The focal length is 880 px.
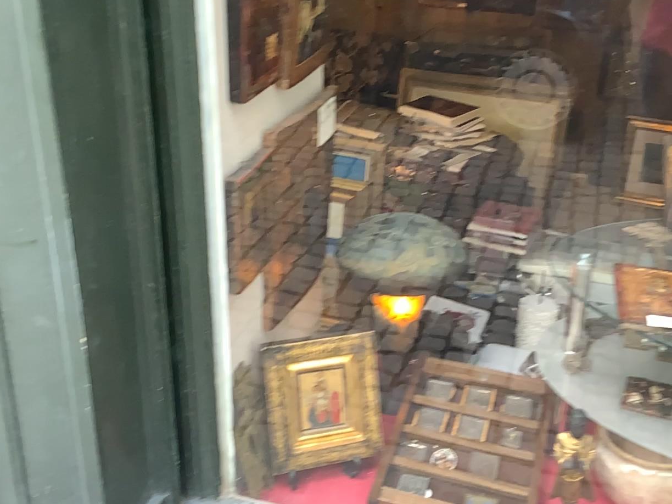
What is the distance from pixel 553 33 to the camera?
3.23 ft

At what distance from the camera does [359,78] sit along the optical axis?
3.57 feet

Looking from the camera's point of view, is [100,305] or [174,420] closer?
[100,305]

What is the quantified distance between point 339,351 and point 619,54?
75 centimetres

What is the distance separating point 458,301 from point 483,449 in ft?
1.53

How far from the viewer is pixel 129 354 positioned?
126 cm

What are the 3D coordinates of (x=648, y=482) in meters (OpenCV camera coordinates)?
(0.49, 0.36, 1.39)

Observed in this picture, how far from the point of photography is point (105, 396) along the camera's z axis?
1209 millimetres

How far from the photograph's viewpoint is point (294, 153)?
136cm

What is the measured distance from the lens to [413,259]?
1.45m

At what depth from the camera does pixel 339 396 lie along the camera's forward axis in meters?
1.53

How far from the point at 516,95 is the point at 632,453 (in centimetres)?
68

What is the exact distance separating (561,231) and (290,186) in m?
0.47

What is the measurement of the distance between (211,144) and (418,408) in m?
0.70

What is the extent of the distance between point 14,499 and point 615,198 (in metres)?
0.93

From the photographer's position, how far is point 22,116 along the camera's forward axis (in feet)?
3.34

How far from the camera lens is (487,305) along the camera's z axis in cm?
118

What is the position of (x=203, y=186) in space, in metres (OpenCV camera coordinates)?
(-0.18, -0.09, 1.20)

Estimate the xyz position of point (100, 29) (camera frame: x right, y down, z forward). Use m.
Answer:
(-0.28, -0.27, 1.04)
